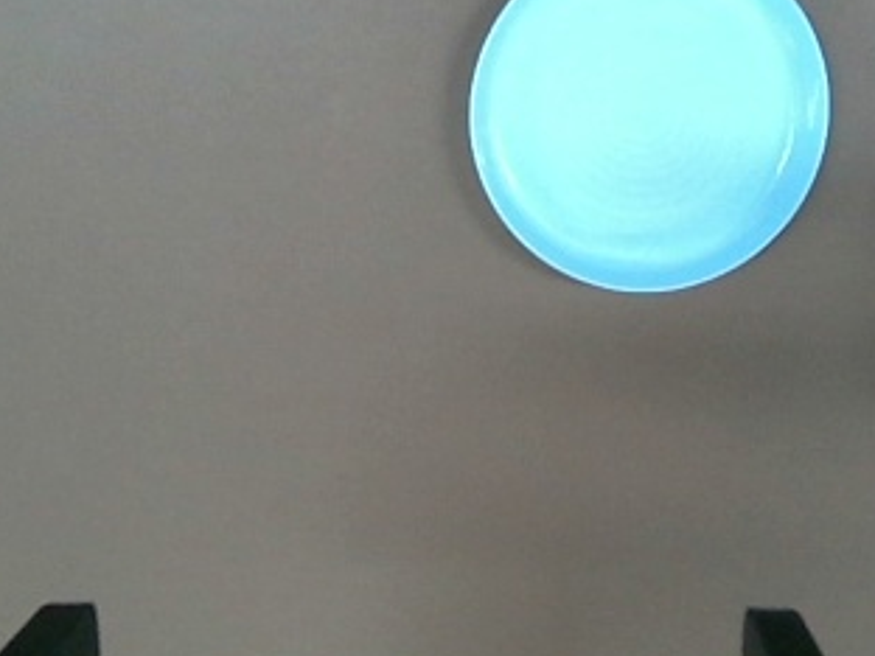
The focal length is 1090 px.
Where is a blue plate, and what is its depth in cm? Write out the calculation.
Position in the image: (652, 79)
Edge pixels: (472, 110), (828, 110)
Apparent span = 828 - 472 = 356 px
True span ~ 18.5 cm
Distance = focal length * true span / apparent span = 1090 * 18.5 / 356 = 56.6 cm
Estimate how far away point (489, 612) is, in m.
0.63
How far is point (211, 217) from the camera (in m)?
0.58
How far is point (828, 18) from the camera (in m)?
0.57
